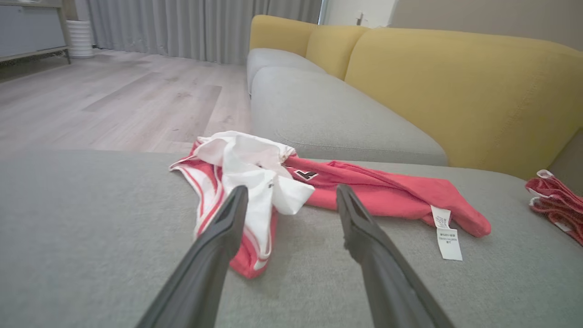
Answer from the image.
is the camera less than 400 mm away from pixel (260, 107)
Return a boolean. False
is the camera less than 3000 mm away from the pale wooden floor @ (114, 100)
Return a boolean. True
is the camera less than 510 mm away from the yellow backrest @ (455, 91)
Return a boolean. False
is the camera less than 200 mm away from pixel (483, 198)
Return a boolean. False
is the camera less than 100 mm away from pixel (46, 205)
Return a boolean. False
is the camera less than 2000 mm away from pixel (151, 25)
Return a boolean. False
